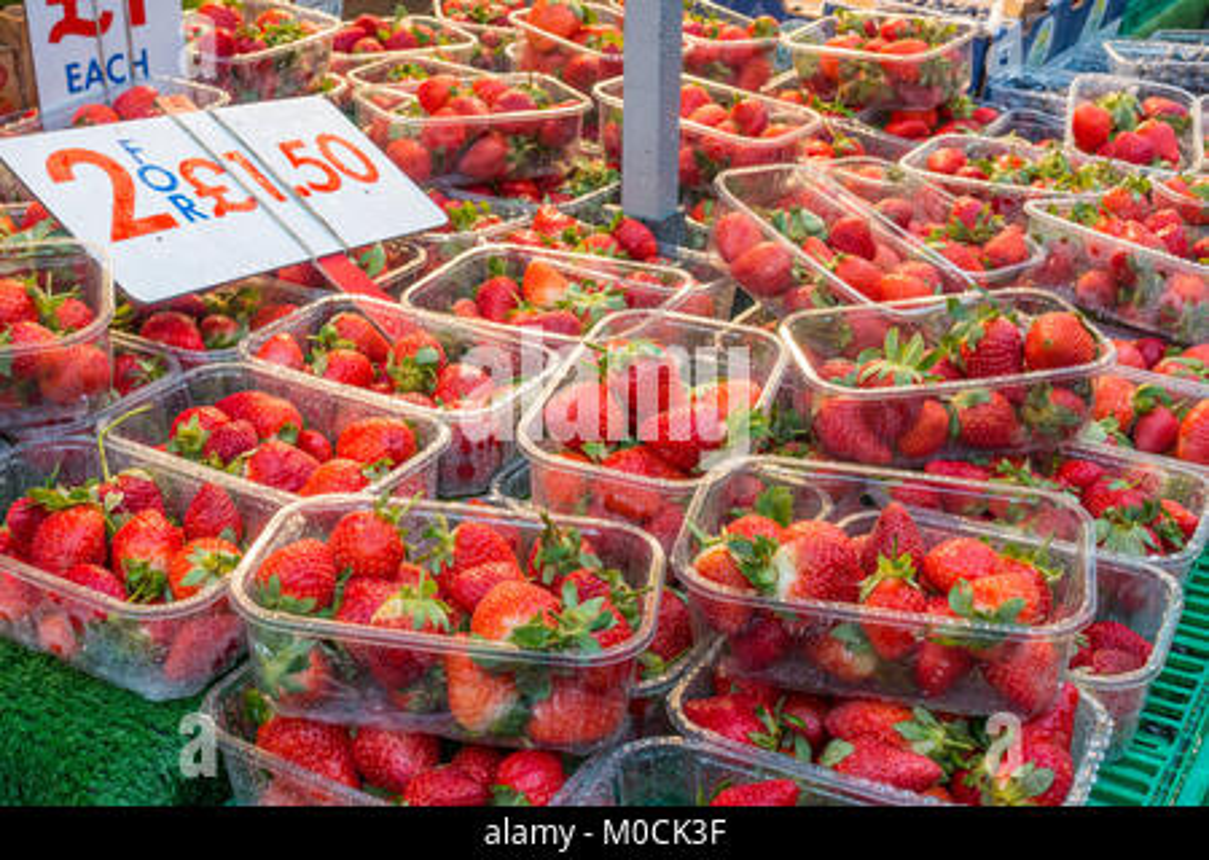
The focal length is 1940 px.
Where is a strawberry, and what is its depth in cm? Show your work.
Location: (882, 764)
Endpoints: (823, 751), (941, 778)
Span in the image = √((941 - 823)² + (778 - 751)²) = 121 px
Physical span ≈ 4.9 cm
Distance = focal length × physical span / span in the image = 1940 × 4.9 / 121 = 78.6 cm
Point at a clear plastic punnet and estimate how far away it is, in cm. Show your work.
Location: (866, 788)
Endpoints: (673, 718), (1097, 767)
Span in the image = √((1097 - 673)² + (767 - 718)²) = 427 px
Physical span ≈ 18.2 cm
Distance = focal length × physical span / span in the image = 1940 × 18.2 / 427 = 82.7 cm
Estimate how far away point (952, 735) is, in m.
0.800
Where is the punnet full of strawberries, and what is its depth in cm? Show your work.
Location: (458, 622)
Endpoints: (243, 606), (651, 638)
Span in the image = √((651 - 243)² + (638 - 606)²) = 409 px
Physical span ≈ 16.7 cm
Distance = focal length × physical span / span in the image = 1940 × 16.7 / 409 = 79.2 cm
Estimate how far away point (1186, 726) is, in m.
0.897
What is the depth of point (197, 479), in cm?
93.5
